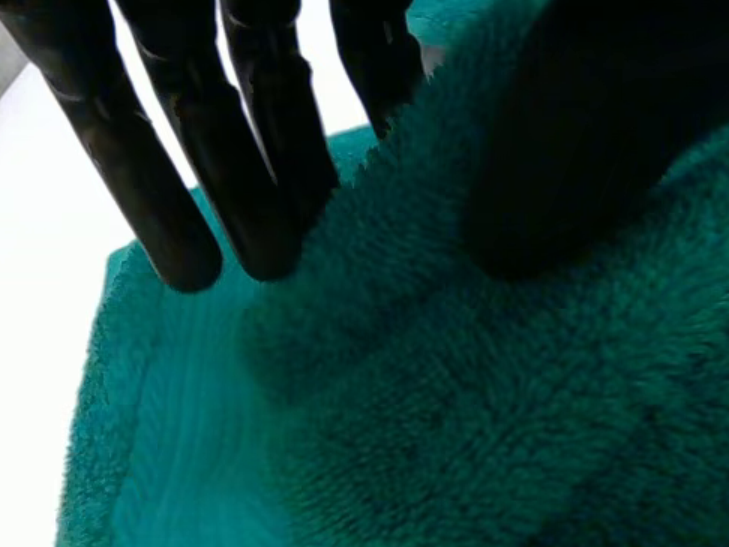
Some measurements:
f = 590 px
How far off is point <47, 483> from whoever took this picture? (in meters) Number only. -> 0.188
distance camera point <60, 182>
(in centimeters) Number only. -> 34.2
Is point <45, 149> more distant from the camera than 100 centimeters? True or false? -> False.
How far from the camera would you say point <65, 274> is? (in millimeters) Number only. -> 268
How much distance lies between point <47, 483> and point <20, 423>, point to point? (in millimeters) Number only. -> 40
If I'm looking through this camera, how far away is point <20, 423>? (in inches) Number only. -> 8.5
